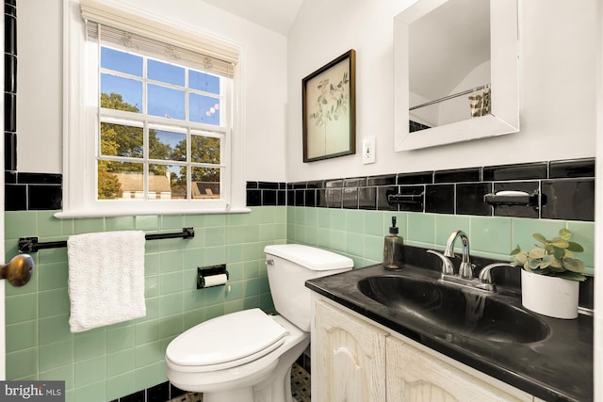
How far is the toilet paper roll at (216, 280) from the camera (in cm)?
158.9
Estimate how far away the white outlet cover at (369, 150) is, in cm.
134.2
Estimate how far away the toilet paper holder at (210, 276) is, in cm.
159.7
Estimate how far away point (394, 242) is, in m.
1.15
